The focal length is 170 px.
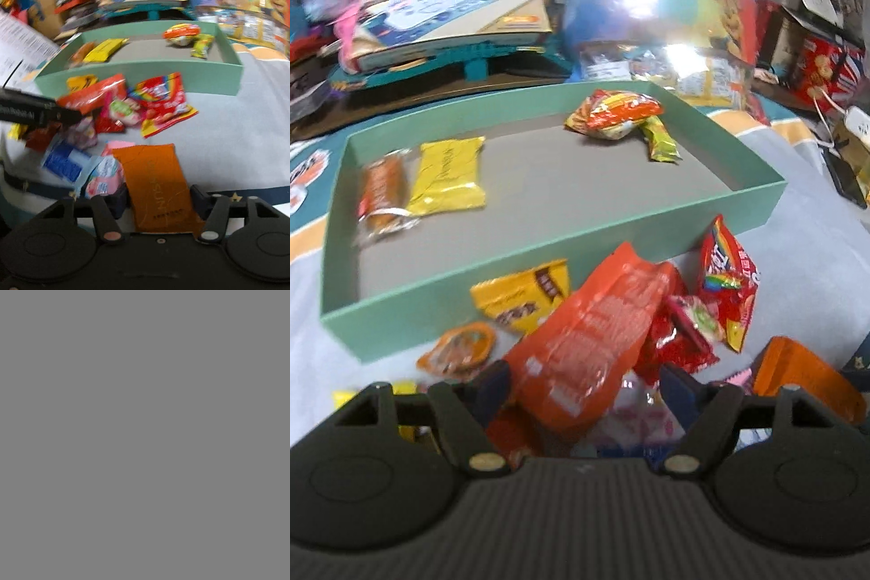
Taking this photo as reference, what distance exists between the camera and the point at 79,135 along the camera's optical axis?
219mm

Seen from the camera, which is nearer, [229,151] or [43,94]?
[229,151]

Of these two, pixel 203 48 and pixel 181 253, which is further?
pixel 203 48

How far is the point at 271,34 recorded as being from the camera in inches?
10.99

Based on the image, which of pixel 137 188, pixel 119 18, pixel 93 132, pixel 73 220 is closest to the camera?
pixel 73 220

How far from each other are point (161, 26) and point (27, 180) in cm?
44.4

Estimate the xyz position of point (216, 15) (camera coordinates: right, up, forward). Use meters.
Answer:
(0.197, 0.384, 0.340)

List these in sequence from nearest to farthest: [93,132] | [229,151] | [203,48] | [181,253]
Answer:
[181,253] → [229,151] → [93,132] → [203,48]

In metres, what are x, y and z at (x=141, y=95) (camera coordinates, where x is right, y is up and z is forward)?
(-0.005, 0.062, 0.201)

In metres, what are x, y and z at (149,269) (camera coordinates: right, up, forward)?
(0.000, -0.038, 0.040)

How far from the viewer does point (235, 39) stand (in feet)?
1.18

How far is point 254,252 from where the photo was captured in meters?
0.04

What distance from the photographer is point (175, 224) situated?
0.12 m

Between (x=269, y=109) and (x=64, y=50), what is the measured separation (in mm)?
465

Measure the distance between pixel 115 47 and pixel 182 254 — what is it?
41.8cm

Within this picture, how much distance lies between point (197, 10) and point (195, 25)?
0.659 ft

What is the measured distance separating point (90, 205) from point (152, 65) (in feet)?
0.67

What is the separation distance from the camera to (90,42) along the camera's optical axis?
0.38 m

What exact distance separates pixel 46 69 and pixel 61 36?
19.83 inches

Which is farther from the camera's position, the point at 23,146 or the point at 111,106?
the point at 23,146

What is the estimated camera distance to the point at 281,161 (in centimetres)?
15.7

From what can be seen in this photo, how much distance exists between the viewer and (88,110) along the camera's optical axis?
21.6 cm

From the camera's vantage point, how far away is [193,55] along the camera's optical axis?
30.0 centimetres
